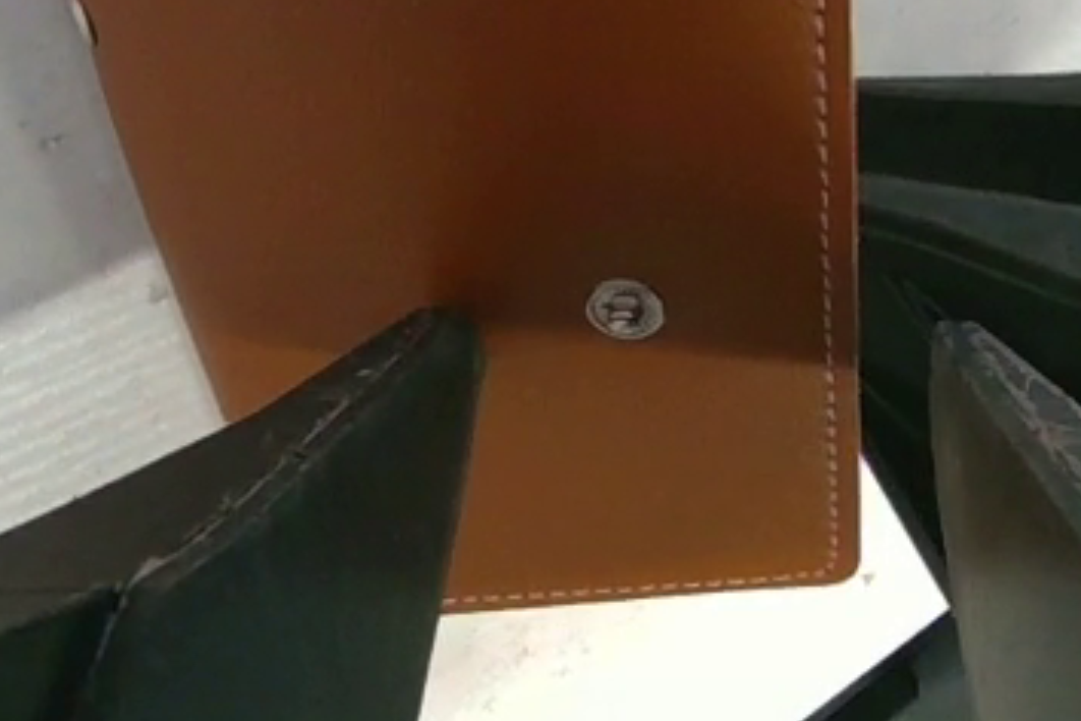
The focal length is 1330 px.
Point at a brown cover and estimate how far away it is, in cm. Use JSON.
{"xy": [474, 77], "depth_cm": 13.3}
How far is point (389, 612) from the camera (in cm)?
11.7
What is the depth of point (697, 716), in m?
0.29
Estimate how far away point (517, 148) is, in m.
0.14
